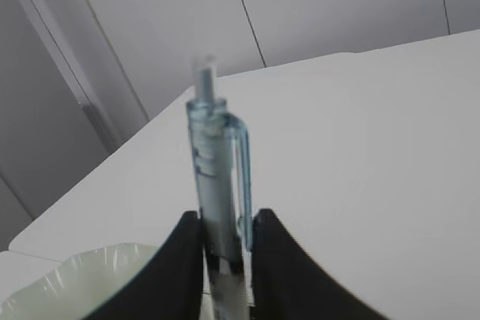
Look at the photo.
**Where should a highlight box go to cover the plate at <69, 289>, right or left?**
Left.

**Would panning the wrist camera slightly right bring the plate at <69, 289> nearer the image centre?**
No.

